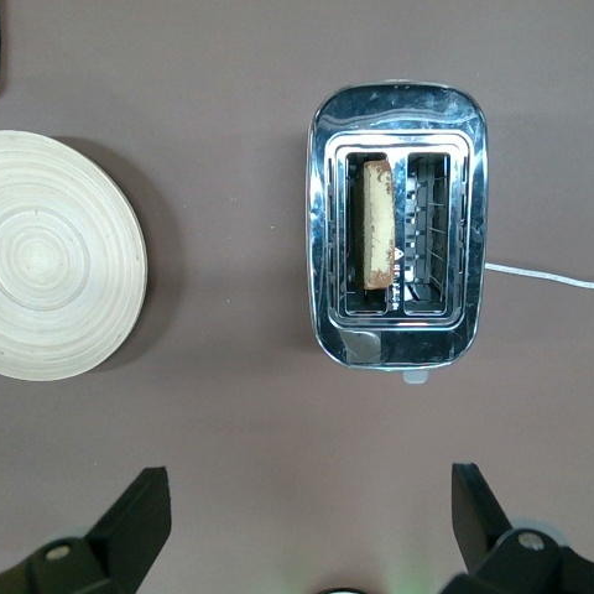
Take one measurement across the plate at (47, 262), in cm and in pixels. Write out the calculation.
Real span ≈ 29.8 cm
Opposite edges: (45, 137), (45, 380)
Apparent span = 380 - 137 = 243 px
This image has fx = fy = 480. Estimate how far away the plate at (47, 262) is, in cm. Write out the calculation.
Distance = focal length * real span / apparent span = 480 * 29.8 / 243 = 58.9 cm
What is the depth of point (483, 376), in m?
0.622
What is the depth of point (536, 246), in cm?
58.7
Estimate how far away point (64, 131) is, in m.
0.580
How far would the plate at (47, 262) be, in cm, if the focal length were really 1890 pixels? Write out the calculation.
Distance = focal length * real span / apparent span = 1890 * 29.8 / 243 = 231.8 cm
